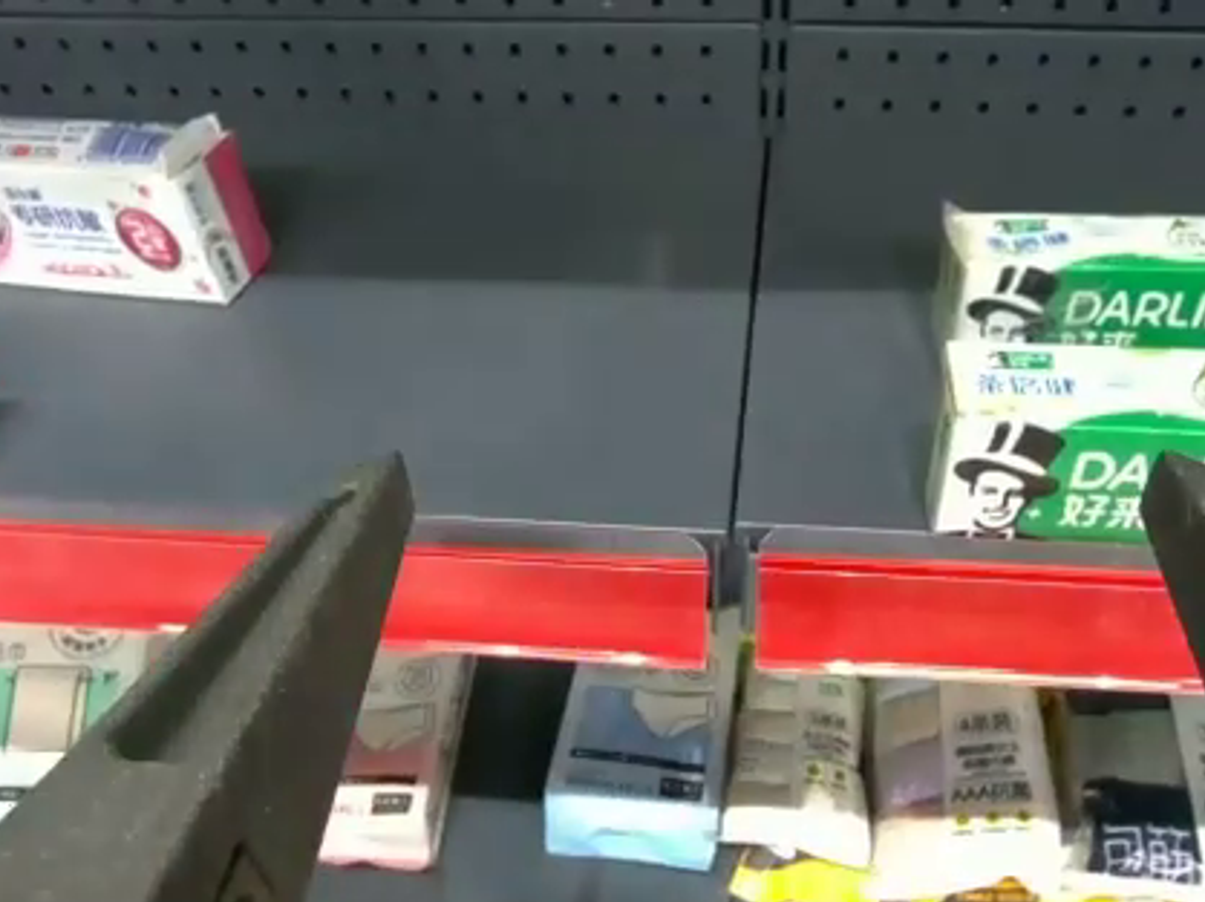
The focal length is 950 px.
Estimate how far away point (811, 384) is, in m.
0.37
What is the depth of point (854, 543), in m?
0.31
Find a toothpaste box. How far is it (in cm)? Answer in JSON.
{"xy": [53, 203], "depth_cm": 39.0}
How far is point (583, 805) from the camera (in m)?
0.65
